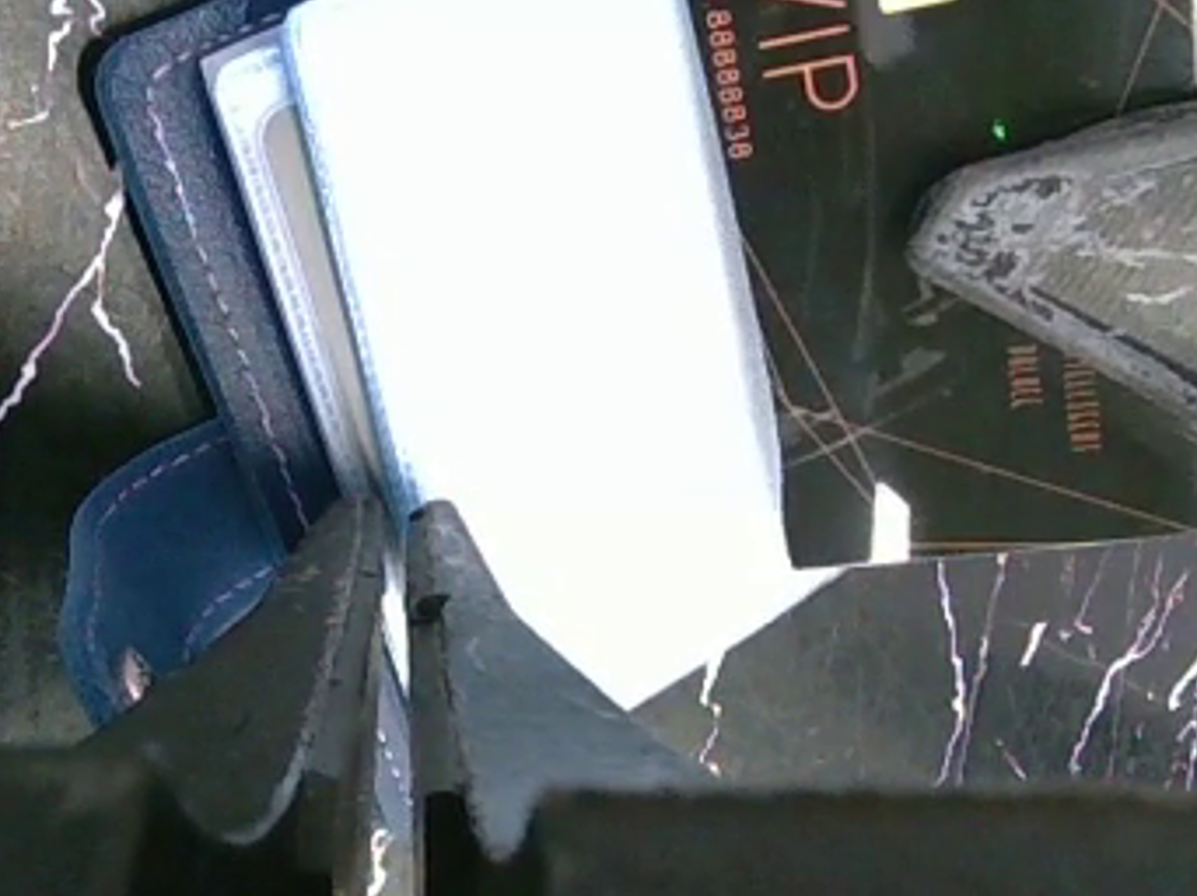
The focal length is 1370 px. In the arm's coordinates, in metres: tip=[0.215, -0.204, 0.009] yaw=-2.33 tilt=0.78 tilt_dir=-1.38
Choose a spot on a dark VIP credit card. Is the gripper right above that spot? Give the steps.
Dark VIP credit card: pixel (908, 19)
Going straight down, the gripper lands at: (349, 506)
Offset right in the picture ≈ 0.059 m
Offset up in the picture ≈ 0.055 m
Picture right, in the arm's axes = (cos(yaw), sin(yaw)) = (cos(-2.33), sin(-2.33)) = (-0.688, -0.725)
Picture up, in the arm's axes = (-sin(yaw), cos(yaw)) = (0.725, -0.688)
Move = offset right × picture right + offset up × picture up = 0.059 × (-0.688, -0.725) + 0.055 × (0.725, -0.688) = (-0.001, -0.081) m
Target = tip + move = (0.215, -0.204) + (-0.001, -0.081) = (0.214, -0.285) m
Length of the move = √((-0.001)² + (-0.081)²) = 0.081 m
Lined up (within 0.02 m)? 0.081 ≥ 0.02, so no
